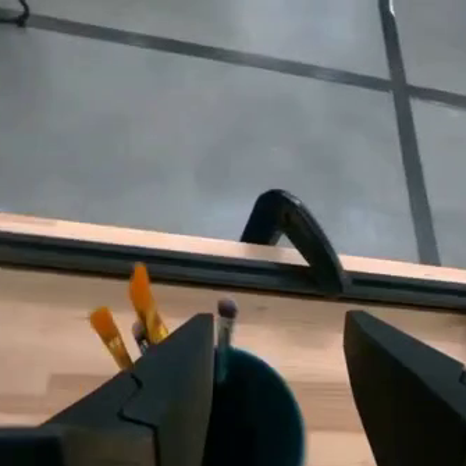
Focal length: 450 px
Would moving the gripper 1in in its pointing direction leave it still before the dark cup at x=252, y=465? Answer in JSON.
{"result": true}

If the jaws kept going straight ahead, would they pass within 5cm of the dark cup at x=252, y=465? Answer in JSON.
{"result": false}

